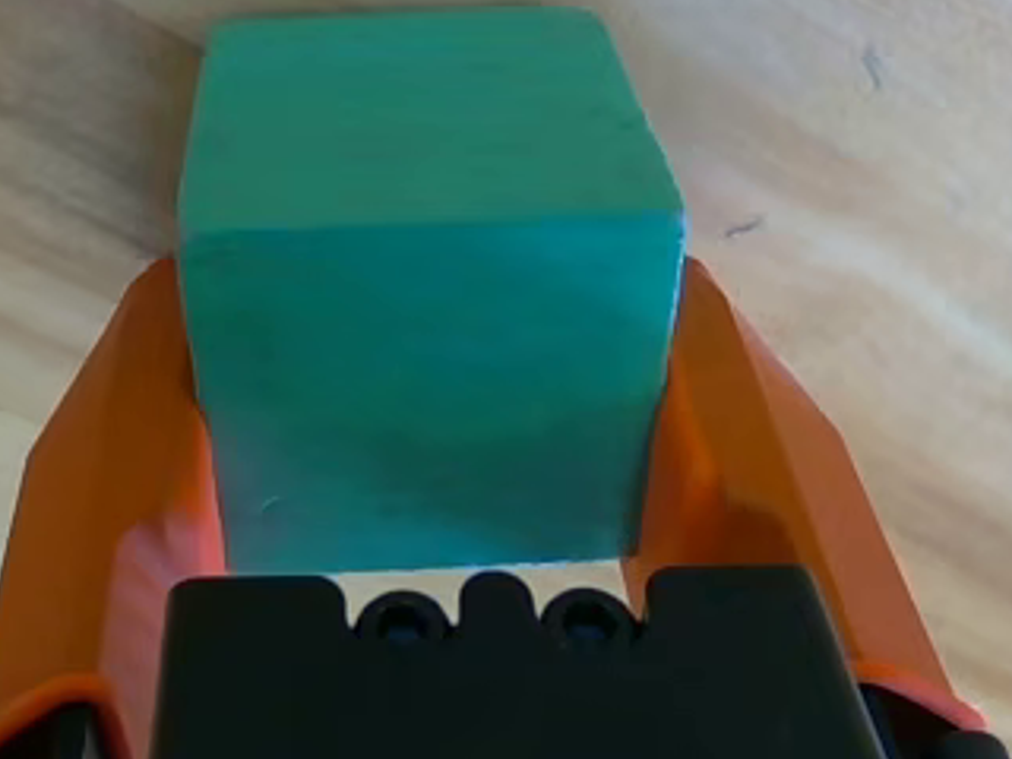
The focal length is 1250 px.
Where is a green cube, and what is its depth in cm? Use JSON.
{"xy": [419, 276], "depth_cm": 10.2}
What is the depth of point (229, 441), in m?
0.11
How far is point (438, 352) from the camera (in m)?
0.11
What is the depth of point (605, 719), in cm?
7.0
